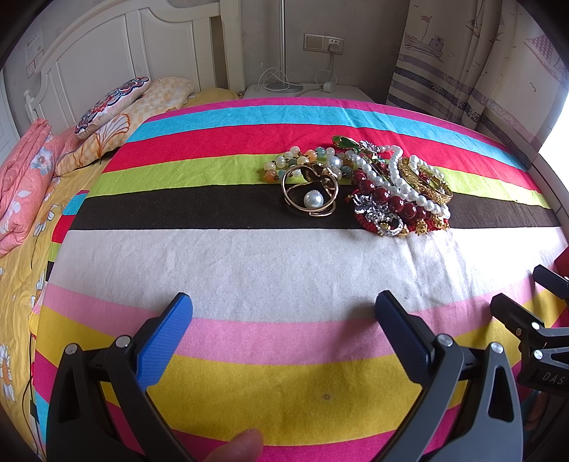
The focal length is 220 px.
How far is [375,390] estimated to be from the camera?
3.24 inches

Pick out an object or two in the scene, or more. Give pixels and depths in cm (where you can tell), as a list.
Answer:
- gold bangle [426, 181]
- white pearl strand [402, 181]
- striped bedspread [248, 256]: 13.0 cm
- nightstand [305, 90]: 68.5 cm
- folded pink quilt [17, 185]
- white headboard [106, 53]

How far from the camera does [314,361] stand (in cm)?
9.4

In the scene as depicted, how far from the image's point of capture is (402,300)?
0.11m

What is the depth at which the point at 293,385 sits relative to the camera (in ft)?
0.29

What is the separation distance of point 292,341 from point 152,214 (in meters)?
0.14

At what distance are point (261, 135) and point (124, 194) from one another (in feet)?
0.51

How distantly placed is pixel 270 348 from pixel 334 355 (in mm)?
32

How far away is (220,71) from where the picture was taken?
2.323ft

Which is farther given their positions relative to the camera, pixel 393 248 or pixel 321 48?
pixel 321 48

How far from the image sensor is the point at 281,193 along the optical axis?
16.1 cm

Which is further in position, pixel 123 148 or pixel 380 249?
pixel 123 148

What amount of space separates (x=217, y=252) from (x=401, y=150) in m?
0.18

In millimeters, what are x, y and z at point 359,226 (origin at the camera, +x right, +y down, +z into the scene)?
(51, -5, 143)

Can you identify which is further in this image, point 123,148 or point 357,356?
point 123,148

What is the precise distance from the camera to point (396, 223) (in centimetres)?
13.2

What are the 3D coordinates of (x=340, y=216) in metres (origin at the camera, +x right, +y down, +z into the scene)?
(0.039, -0.012, 0.148)

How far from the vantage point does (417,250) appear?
131 mm
